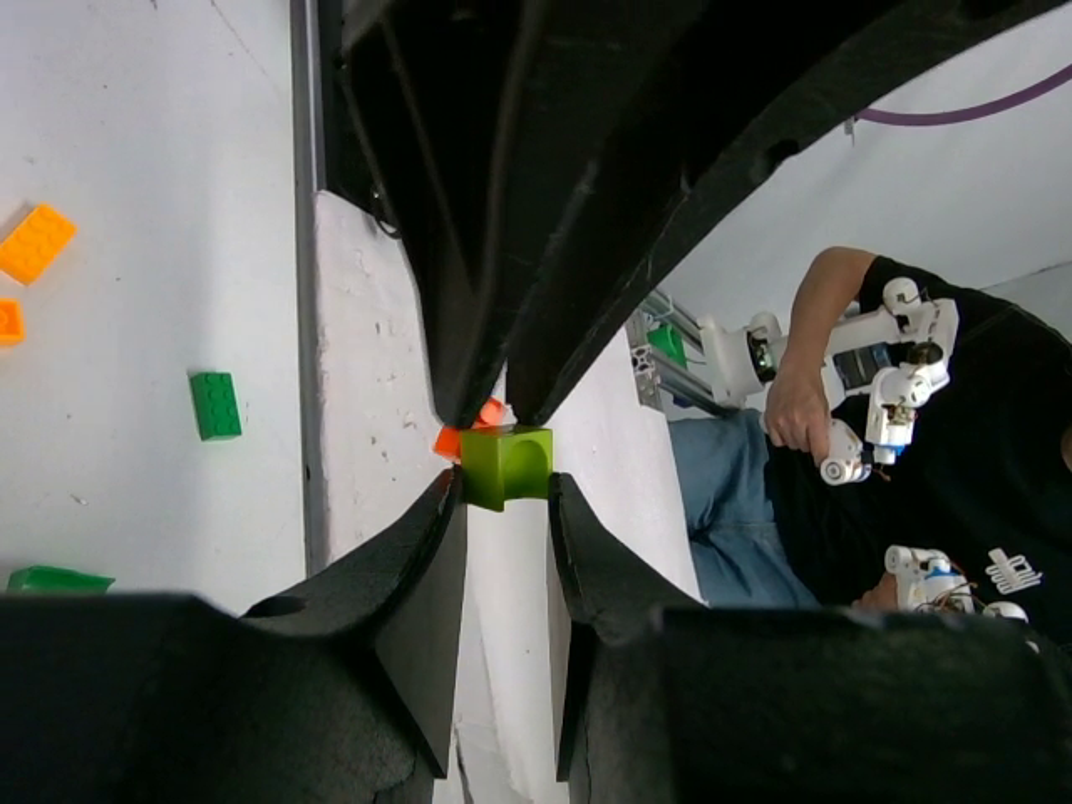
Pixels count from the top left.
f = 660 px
Query: Of the green brick near x=213, y=389 and the small orange brick near x=39, y=238, which has the smaller depth? Reply in plain English.
Result: That would be the small orange brick.
Query: Check the length of the green brick near x=213, y=389. Use mm. Reply in plain English.
Result: Roughly 33 mm at its longest.
Query: depth of the lime-green brick near x=508, y=461
Use mm. Reply in plain English.
Result: 134 mm from the camera.
